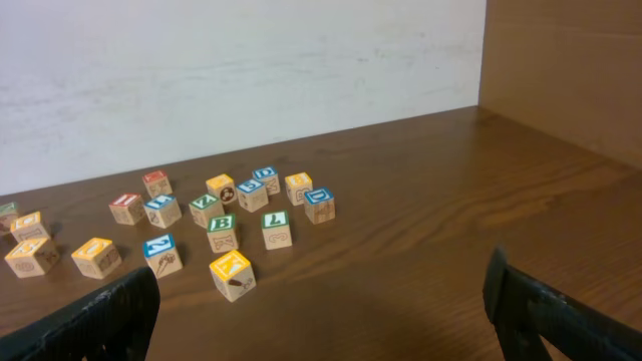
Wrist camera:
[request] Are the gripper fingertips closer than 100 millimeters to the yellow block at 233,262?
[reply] no
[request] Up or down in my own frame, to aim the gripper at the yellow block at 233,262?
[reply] down
